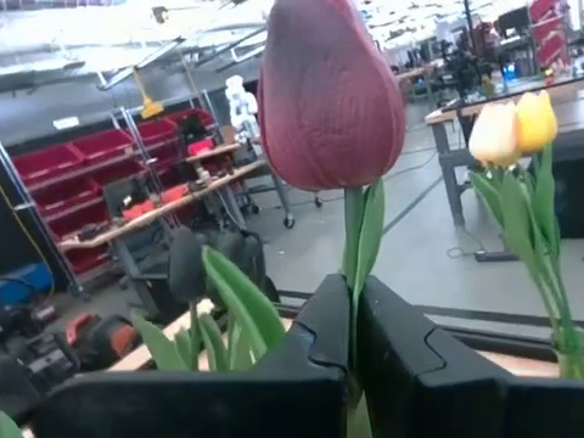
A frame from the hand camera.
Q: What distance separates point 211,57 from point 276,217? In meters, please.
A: approx. 2.50m
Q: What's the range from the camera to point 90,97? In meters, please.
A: approx. 4.75m
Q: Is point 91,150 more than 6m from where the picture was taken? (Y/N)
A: N
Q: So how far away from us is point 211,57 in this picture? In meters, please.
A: approx. 5.42m
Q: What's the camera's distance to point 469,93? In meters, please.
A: approx. 2.70m
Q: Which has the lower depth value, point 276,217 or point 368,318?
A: point 368,318
